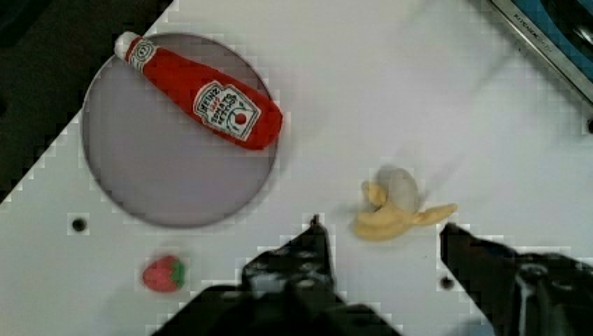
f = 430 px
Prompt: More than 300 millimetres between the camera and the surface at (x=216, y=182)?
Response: Yes

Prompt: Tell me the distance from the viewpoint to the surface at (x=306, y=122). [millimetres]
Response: 568 millimetres

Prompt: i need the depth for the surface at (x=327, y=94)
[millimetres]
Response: 569 millimetres

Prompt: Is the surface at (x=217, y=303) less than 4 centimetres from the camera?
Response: No

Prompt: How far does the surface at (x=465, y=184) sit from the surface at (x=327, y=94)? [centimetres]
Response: 21.6 centimetres

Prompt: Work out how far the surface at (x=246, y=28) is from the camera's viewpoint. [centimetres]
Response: 56.9 centimetres

